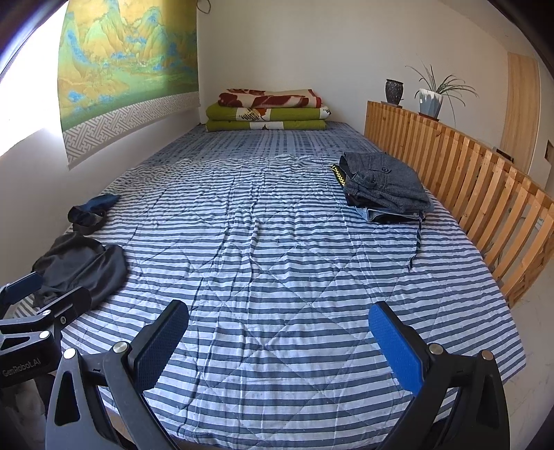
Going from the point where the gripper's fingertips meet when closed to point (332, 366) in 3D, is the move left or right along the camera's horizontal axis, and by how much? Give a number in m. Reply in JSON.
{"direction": "right", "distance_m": 0.074}

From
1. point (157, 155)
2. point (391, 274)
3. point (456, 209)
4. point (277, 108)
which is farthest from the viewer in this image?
point (277, 108)

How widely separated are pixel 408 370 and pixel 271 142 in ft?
3.76

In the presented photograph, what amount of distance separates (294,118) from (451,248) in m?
1.22

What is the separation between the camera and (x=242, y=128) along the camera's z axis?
1.31 m

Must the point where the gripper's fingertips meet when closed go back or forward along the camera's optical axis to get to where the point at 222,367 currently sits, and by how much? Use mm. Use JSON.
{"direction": "forward", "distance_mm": 123}

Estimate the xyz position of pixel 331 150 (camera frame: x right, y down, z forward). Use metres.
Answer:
(0.261, -0.437, 0.953)

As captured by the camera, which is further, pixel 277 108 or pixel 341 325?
pixel 277 108

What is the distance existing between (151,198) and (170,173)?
0.19 m

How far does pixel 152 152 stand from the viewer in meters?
1.03

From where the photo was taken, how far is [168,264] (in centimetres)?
40.0

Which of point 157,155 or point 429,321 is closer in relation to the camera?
point 429,321

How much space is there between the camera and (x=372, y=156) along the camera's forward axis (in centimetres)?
56.1

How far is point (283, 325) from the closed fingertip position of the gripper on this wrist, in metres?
0.20

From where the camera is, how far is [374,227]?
480 millimetres

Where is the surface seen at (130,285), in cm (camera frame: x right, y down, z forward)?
(-29.9, 9.3, 35.4)

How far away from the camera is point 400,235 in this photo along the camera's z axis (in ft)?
1.50

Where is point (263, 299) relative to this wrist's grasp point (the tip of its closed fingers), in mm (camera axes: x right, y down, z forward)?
(-24, 61, 213)

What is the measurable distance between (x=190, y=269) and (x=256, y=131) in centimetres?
117.7

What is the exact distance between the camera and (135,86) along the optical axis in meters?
0.69

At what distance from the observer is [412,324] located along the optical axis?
28.5 cm

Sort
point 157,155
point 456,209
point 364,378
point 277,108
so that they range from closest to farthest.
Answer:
point 364,378, point 456,209, point 157,155, point 277,108

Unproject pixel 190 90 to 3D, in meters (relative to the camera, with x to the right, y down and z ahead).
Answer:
(-0.680, -1.171, 1.277)

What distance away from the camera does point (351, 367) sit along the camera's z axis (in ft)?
0.81

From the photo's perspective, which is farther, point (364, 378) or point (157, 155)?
point (157, 155)

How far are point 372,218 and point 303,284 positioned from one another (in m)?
0.26

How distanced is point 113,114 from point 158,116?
40.1 centimetres
